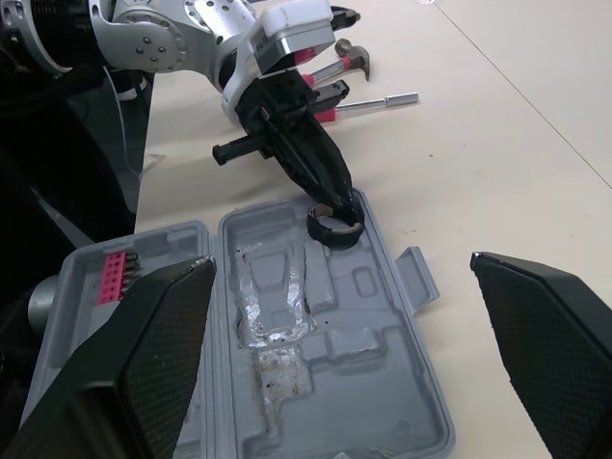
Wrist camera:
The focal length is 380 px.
viewer distance to the spot at (356, 394):
223 millimeters
depth to the spot at (310, 312):
256 millimeters
nearer item, the spot at (577, 126) vs the spot at (271, 305):
the spot at (271, 305)
viewer distance to the spot at (492, 114):
366 millimeters
lens-to-spot at (525, 391) distance:
78 millimeters
estimated depth of the spot at (390, 170):
336 millimeters
